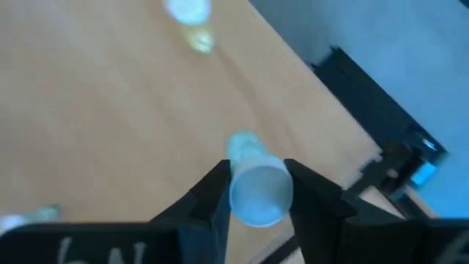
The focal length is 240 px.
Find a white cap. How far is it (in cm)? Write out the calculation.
Location: (238, 187)
Endpoints: (260, 157), (260, 226)
Size in the image = 226 − 157 = 69 px
True size ≈ 2.6 cm
Distance from the camera = focal length × true size / size in the image = 240 × 2.6 / 69 = 9.0 cm
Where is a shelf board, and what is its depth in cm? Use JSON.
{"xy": [110, 110], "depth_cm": 20.9}
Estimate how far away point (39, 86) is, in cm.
21.4
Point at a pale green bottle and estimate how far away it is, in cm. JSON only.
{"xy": [249, 158], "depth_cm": 9.0}
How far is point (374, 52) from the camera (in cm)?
116.3
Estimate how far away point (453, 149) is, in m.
1.108
